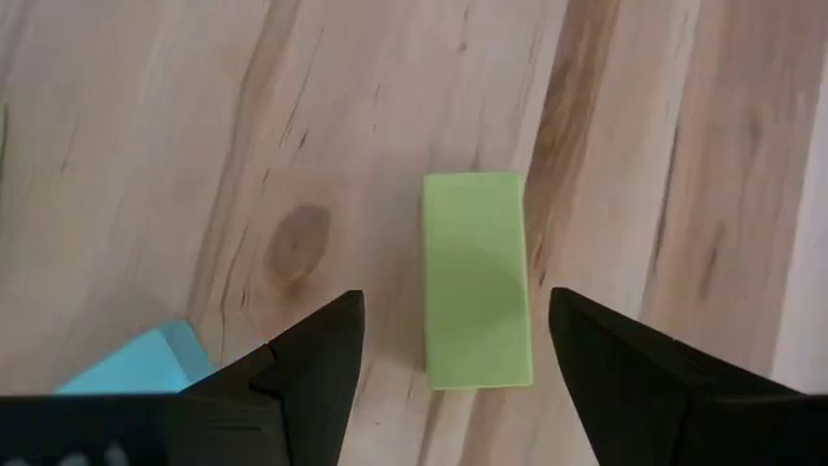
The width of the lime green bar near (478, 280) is 2.9 centimetres.
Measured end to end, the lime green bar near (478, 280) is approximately 6.2 centimetres.
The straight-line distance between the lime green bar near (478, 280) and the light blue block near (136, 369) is 9.9 centimetres.
